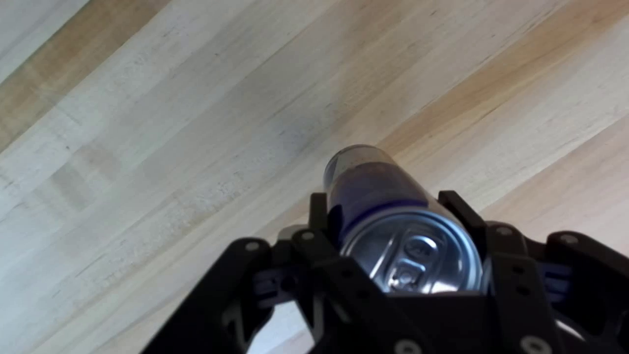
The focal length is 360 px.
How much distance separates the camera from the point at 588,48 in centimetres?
26.6

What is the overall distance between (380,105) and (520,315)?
0.214m

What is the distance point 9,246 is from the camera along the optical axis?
0.297 meters

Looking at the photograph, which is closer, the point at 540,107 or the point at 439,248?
the point at 439,248

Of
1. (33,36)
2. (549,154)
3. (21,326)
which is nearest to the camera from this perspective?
(33,36)

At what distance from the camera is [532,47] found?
10.42 inches

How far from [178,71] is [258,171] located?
94mm

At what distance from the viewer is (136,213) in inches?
11.52

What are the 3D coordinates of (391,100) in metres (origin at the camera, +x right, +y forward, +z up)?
(0.056, 0.273, 0.055)

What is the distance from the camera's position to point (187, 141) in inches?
10.91

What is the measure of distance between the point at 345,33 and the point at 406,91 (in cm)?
6.2

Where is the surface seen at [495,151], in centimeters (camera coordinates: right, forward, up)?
(14.2, 28.7, 1.7)

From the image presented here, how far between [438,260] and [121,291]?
0.292 metres

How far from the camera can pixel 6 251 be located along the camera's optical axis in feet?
0.980

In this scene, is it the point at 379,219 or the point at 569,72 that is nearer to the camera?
the point at 379,219

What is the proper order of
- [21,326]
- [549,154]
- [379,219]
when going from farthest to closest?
[21,326] > [549,154] > [379,219]

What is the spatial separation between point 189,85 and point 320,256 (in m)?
0.206

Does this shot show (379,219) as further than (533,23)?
No

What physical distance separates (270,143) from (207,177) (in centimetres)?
5.8

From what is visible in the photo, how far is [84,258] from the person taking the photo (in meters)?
0.303

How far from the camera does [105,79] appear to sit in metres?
0.262

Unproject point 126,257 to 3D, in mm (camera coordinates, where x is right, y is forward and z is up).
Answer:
(-162, 304, -71)

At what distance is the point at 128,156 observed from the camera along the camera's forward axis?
0.279 metres
